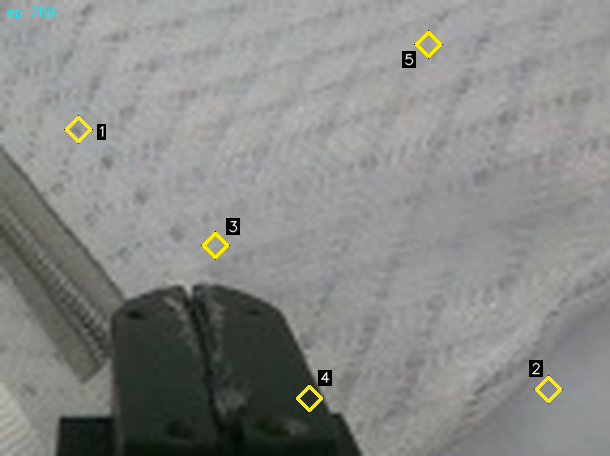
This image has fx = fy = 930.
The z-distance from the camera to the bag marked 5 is 4.6 inches.
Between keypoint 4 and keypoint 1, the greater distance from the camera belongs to keypoint 1.
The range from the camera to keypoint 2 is 4.0 inches.
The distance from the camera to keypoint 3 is 4.1 inches.
